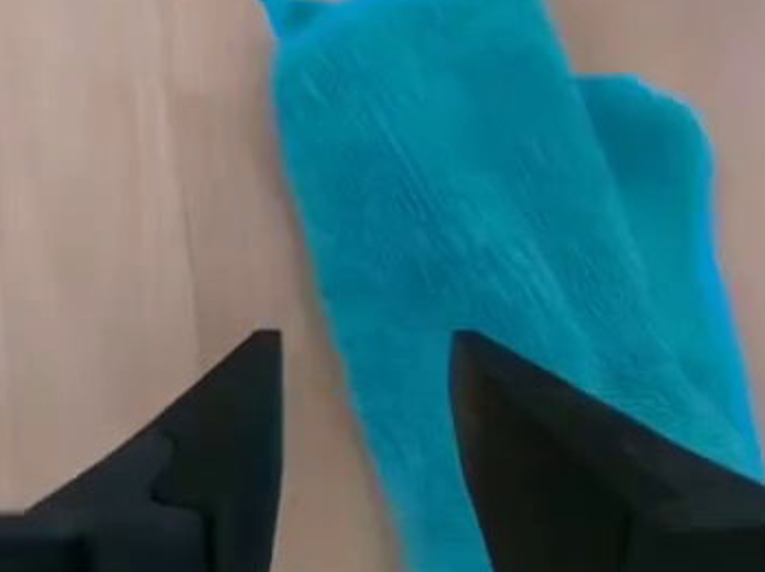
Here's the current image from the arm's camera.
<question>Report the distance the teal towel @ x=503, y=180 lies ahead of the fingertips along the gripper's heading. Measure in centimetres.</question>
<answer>8 cm along the approach axis.</answer>
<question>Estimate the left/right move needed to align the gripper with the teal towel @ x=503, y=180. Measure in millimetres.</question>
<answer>It's 39 mm to the right.</answer>
